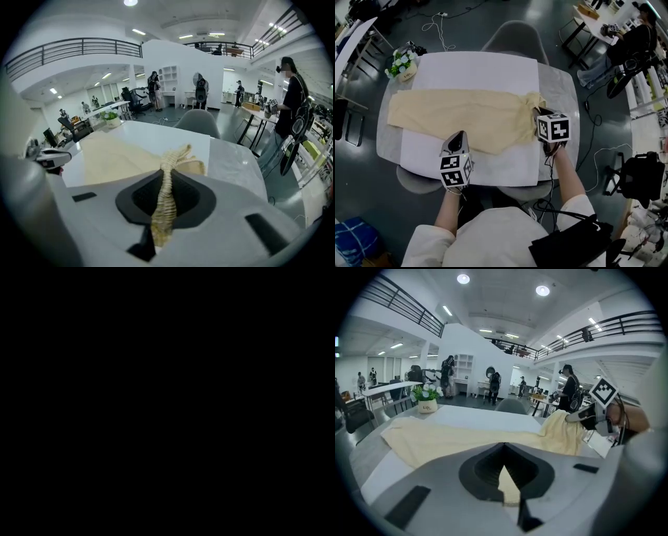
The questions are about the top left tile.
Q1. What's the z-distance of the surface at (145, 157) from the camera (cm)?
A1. 32.8 cm.

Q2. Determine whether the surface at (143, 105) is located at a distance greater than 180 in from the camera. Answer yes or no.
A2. No.

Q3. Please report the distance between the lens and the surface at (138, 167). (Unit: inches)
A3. 11.2 in.

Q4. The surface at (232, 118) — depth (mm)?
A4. 2381 mm.

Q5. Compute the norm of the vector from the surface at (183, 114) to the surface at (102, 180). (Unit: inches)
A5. 115.8 in.

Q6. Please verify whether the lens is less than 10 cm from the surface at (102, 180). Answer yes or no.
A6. No.

